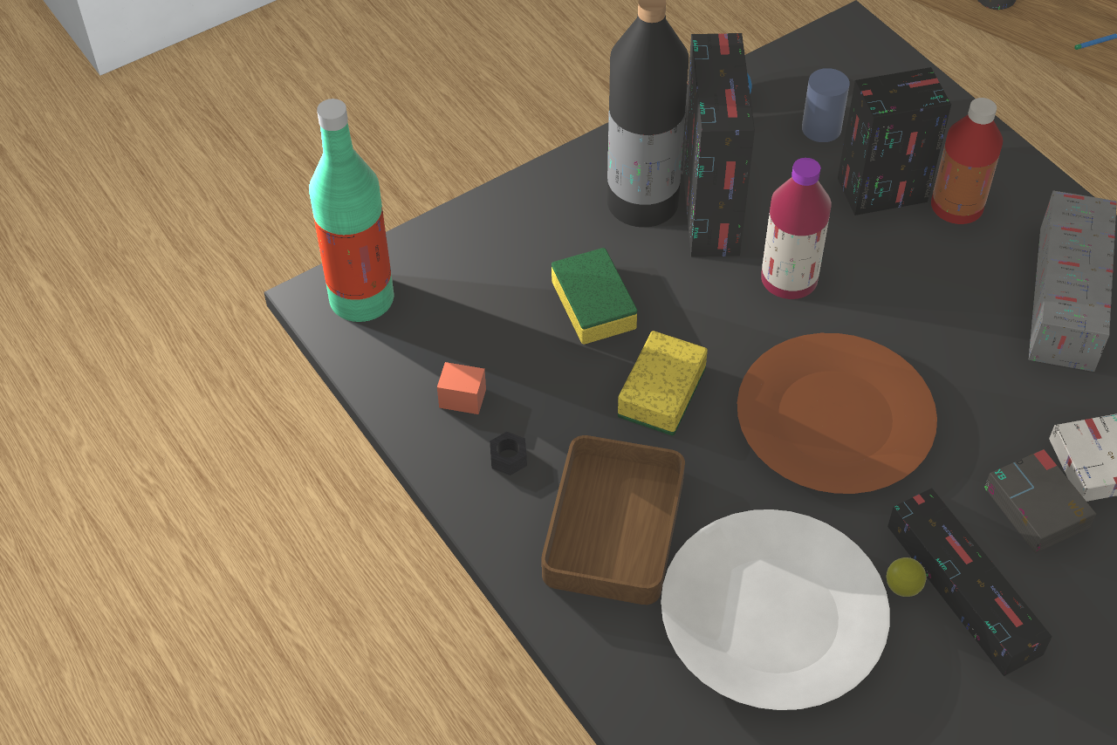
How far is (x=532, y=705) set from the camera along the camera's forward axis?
2.391 metres

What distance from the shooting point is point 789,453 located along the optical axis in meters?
1.799

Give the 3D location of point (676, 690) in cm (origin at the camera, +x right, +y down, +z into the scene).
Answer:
(11.7, 31.4, 164.0)

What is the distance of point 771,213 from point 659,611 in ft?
1.558

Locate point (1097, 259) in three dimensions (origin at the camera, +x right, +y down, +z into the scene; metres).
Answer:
(0.611, -0.128, 1.886)

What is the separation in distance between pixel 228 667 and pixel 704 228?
101.4 cm

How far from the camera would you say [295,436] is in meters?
2.681

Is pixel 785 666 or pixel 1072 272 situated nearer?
pixel 785 666

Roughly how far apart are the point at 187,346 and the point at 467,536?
119.2 centimetres

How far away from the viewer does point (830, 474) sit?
178.1 cm

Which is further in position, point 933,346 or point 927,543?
point 933,346

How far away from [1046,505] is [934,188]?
46.3 cm

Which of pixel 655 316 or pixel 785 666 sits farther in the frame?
pixel 655 316

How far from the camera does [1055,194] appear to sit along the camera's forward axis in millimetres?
1947

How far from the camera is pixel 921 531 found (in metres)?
1.701

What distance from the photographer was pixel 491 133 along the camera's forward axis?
3.096 m

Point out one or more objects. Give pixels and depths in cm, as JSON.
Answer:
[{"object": "plate", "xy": [837, 413], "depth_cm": 183.8}]

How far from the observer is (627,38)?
182.4cm
